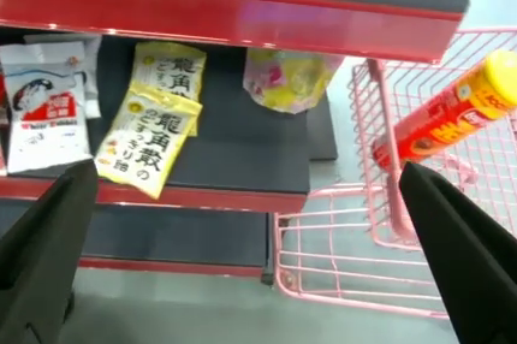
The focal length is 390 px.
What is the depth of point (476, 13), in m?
1.667
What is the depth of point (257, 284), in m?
1.134
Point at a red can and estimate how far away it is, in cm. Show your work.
Location: (459, 104)
Endpoints: (450, 84), (475, 131)
Apparent span = √((475 - 450)² + (131 - 84)²) = 53 px
True span ≈ 6.4 cm
Depth = focal length × true span / apparent span = 390 × 6.4 / 53 = 47.1 cm
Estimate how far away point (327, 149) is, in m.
1.275
